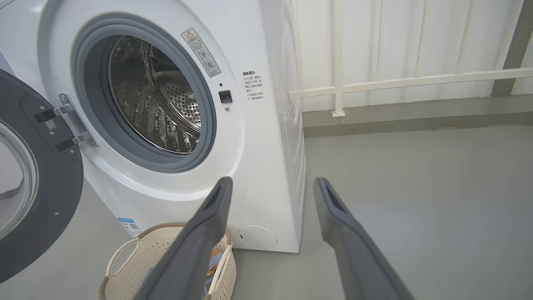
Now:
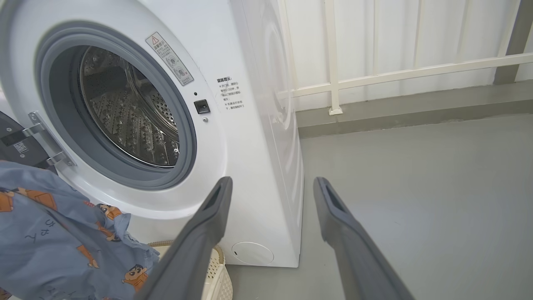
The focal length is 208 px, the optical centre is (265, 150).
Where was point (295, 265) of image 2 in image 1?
[296, 250]
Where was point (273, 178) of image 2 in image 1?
[283, 164]
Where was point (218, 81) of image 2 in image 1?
[243, 74]
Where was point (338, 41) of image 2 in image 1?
[344, 47]
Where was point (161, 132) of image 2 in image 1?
[173, 123]
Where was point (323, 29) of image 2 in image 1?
[331, 34]
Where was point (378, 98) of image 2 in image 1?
[379, 104]
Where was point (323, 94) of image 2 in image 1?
[327, 97]
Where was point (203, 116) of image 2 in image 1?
[225, 105]
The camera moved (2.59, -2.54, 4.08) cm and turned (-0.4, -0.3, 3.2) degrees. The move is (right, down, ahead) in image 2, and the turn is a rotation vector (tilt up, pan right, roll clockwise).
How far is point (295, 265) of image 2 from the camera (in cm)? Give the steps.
Same point in image 1: (296, 250)
Lens distortion: small
With the camera's turn undone = (296, 250) rotated by (0.4, 0.3, -3.2) degrees = (302, 246)
Disparity in y = 246 - 265 = -19 px
Pixels from centre = 246 - 150 = 96 px
Depth = (focal length × move down - pixels from centre × move ahead) / disparity = (208 × (-2.54) - 96 × 4.08) / (-19) = (-528.32 - 391.68) / (-19) = -920 / (-19) = 48.4 cm
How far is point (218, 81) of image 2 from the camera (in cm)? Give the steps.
Same point in image 1: (243, 74)
Lens distortion: small
With the camera's turn undone = (243, 74) rotated by (0.4, 0.3, -3.2) degrees = (240, 74)
Disparity in x = 240 - 218 = 22 px
Pixels from centre = 240 - 265 = -25 px
Depth = (focal length × move right - pixels from centre × move ahead) / disparity = (208 × 2.59 - (-25) × 4.08) / 22 = (538.72 - (-102)) / 22 = 640.72 / 22 = 29.1 cm
